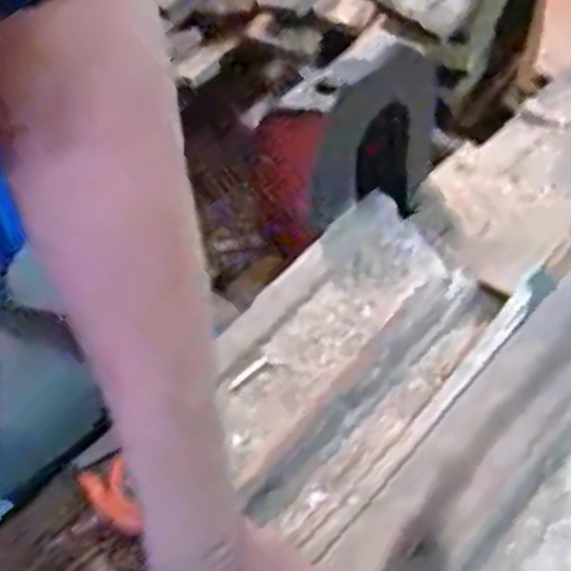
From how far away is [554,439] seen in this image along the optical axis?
23.31 inches

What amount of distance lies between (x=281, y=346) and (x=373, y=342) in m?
0.068

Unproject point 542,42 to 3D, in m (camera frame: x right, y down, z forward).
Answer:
(0.343, -0.325, 1.101)

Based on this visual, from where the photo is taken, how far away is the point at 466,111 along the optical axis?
3.613ft

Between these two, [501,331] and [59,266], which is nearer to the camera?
[59,266]

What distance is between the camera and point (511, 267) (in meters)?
0.697

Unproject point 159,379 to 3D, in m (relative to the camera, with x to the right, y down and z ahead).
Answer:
(-0.061, 0.046, 0.419)

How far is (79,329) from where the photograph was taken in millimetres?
418

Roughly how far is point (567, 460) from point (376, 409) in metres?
0.143

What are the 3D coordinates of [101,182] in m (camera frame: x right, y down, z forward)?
(-0.077, -0.044, 0.368)

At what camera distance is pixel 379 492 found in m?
0.560

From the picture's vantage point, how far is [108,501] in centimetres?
50.9

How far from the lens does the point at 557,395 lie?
1.997 ft

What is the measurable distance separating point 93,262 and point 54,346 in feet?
0.555

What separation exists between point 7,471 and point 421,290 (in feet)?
1.021

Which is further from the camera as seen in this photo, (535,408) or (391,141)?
(391,141)

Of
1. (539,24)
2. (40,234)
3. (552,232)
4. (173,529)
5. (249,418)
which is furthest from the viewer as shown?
(539,24)

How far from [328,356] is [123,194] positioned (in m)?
0.274

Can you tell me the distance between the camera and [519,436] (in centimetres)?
59.2

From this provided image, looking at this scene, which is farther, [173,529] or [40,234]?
[173,529]

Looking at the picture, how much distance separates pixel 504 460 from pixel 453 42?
665 millimetres

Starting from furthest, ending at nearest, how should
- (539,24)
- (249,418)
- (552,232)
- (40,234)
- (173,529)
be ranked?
(539,24) > (552,232) > (249,418) > (173,529) > (40,234)

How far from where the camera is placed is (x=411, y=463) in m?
0.568
